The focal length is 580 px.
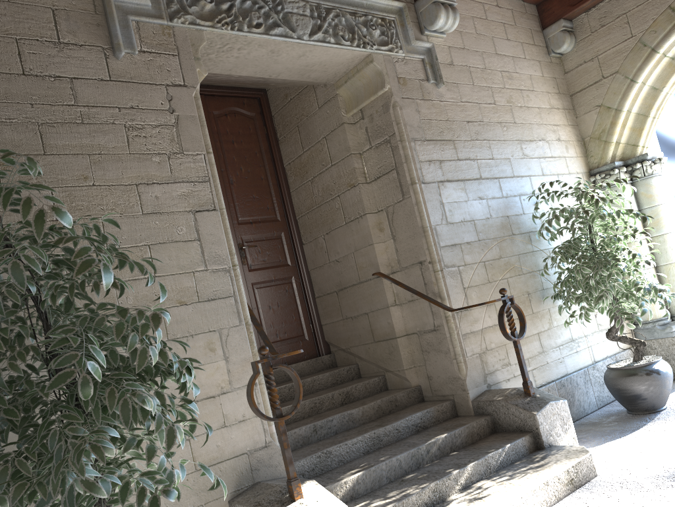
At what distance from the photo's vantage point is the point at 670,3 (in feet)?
13.5

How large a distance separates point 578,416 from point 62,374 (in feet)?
11.6

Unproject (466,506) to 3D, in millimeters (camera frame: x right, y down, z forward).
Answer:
(552, 963, 2501)

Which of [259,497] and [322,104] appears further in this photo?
[322,104]

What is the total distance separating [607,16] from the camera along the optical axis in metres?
4.47

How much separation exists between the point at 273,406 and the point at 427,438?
43.7 inches

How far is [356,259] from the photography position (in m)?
3.89

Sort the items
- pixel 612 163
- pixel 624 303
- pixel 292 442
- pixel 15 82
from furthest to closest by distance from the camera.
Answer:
pixel 612 163 → pixel 624 303 → pixel 292 442 → pixel 15 82

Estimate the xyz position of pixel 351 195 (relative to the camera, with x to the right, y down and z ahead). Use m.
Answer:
(0.09, -0.56, 3.85)

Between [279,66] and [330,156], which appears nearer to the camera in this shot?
[279,66]

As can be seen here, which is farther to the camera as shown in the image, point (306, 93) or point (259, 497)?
point (306, 93)

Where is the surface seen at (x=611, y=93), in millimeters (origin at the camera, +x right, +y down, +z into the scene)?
(2125, -1452, 4531)

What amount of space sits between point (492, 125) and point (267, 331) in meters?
2.12

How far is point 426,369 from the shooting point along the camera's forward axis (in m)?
3.64

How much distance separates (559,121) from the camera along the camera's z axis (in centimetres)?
462

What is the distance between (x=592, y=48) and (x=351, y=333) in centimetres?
296

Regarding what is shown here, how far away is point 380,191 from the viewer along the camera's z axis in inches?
147

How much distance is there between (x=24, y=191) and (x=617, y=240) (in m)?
3.22

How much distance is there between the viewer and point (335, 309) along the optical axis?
4.16 meters

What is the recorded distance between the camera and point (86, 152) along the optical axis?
2.40 metres

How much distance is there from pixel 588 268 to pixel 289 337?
6.73 ft

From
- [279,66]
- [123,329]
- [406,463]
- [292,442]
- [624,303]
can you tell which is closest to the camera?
[123,329]

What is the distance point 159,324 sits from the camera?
1527mm
